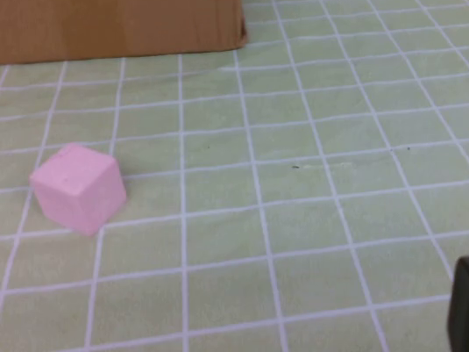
How wide must the gripper open to fit around the pink cube?
1) 2.6cm
2) 5.4cm
2)
please estimate depth for the pink cube
1) 17.9cm
2) 30.6cm
3) 52.1cm
2)
